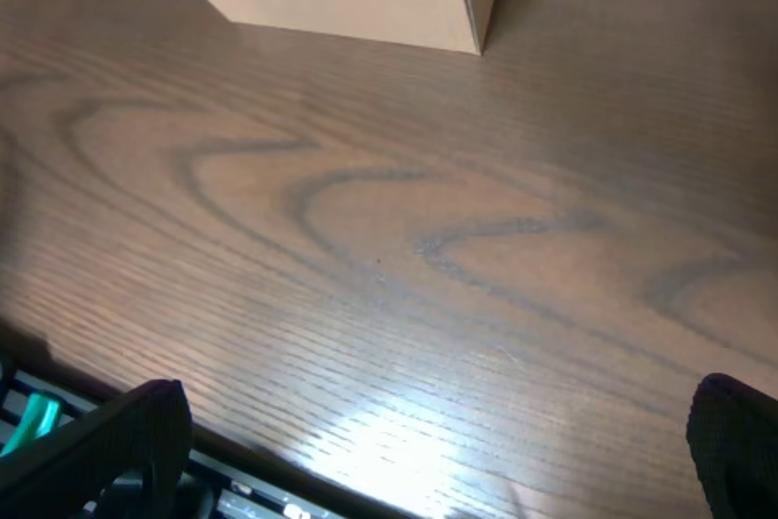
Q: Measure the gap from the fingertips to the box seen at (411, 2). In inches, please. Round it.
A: 10 in
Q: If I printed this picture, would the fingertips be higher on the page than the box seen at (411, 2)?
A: no
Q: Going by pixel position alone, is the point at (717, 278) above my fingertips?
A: yes
